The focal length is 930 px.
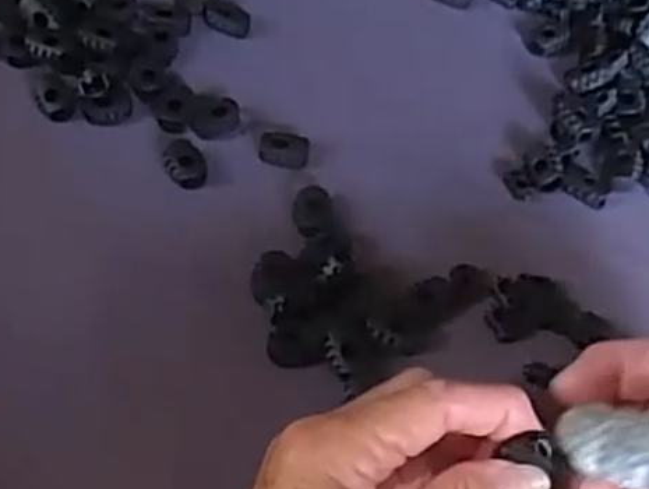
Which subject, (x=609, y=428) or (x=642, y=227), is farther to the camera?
(x=642, y=227)

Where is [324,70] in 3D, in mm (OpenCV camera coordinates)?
(0, -86, 463)

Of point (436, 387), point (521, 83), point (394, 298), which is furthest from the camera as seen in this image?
point (521, 83)

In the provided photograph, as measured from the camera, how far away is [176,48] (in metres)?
0.45

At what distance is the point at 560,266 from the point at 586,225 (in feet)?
0.09

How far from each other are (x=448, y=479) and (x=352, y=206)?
0.15m

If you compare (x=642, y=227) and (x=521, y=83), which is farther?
(x=521, y=83)

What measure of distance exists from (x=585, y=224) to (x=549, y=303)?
0.04m

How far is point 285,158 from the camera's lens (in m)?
0.42

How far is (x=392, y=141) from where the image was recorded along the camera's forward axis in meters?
0.44

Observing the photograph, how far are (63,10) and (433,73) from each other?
18.4 centimetres

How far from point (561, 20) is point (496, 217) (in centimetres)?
13.4

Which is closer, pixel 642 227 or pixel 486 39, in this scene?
pixel 642 227

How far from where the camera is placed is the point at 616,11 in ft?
1.56

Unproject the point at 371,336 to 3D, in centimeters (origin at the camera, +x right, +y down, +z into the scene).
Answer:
(1.9, 3.6, 36.6)

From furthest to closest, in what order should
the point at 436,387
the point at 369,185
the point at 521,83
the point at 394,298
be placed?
the point at 521,83
the point at 369,185
the point at 394,298
the point at 436,387

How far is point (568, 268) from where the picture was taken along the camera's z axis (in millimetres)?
394

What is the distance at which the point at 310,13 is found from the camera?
479 millimetres

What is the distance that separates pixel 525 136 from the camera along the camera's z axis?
44.5 cm

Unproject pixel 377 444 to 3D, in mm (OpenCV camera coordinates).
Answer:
(16, 59, 275)

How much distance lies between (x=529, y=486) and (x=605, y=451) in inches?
1.01

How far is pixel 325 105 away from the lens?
45.1cm

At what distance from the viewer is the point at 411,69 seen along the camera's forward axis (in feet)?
1.54
